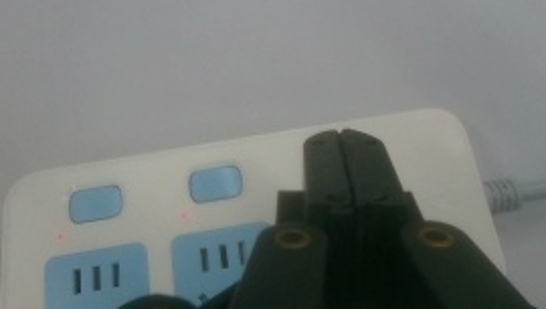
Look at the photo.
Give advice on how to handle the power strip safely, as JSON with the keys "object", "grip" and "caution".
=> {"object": "power strip", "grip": "hold the plastic casing by its sides", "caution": "keep metal and liquids away from the socket slots and do not pull on the cord"}
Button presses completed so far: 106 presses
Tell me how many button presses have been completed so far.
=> So far, 106 presses have been completed.
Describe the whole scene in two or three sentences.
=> A white power strip with light blue buttons and sockets lies on a plain greyish surface. A dark gripper reaches over it from the bottom of the view, and a grey cord leaves the strip on the right.
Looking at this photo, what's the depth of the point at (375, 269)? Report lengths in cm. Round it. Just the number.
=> 8
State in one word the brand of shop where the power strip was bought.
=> Unknown
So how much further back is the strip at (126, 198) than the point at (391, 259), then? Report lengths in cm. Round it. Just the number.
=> 8
